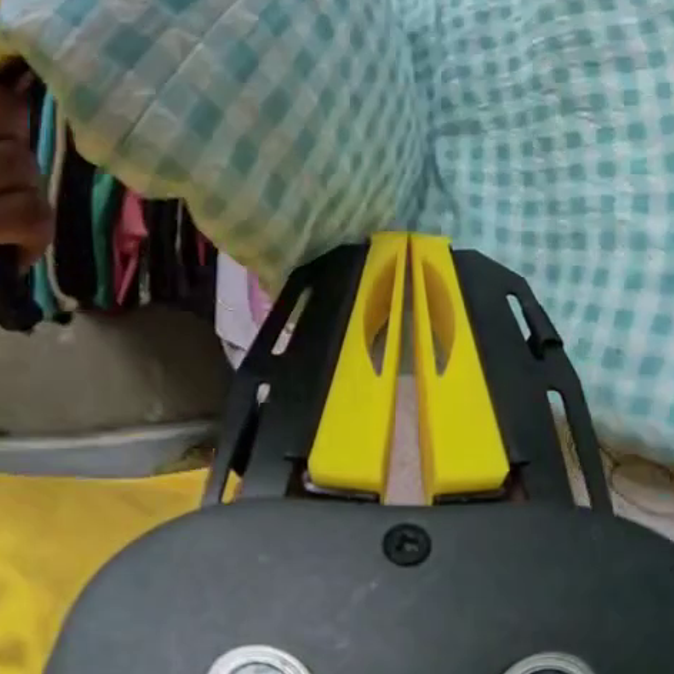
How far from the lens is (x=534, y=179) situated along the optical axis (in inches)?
6.46

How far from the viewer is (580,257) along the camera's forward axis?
0.15 m

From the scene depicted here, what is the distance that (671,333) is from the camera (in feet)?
0.39

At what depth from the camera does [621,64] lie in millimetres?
111

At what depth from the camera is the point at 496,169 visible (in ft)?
0.60

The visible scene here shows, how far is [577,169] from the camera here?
14.5cm

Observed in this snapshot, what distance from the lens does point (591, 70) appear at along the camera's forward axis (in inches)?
4.82
